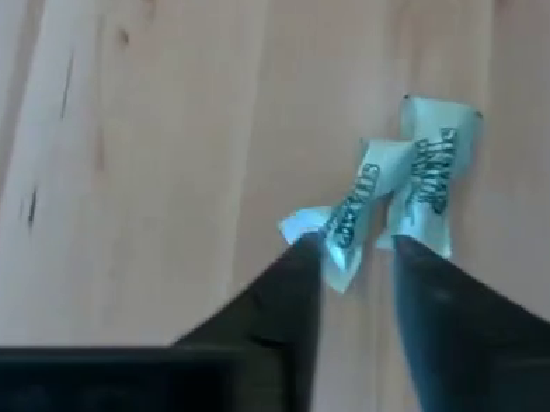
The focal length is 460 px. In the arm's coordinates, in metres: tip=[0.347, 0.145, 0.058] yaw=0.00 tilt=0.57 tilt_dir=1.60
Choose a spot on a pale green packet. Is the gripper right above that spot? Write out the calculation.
Pale green packet: at (341, 220)
Where the gripper would land: (353, 268)
Error right in the image ≈ -0.004 m
Error up in the image ≈ 0.016 m
Image right, in the arm's axes = (cos(yaw), sin(yaw)) = (cos(0.00), sin(0.00)) = (1.000, 0.000)
Image up, in the arm's axes = (-sin(yaw), cos(yaw)) = (0.000, 1.000)
Move = error right * image right + error up * image up = -0.004 * (1.000, 0.000) + 0.016 * (0.000, 1.000) = (-0.004, 0.016) m
Goal = tip + move = (0.347, 0.145) + (-0.004, 0.016) = (0.343, 0.161) m
Distance to move = sqrt((-0.004)^2 + 0.016^2) = 0.016 m
Lined up (within 0.02 m)? 0.016 < 0.02, so yes
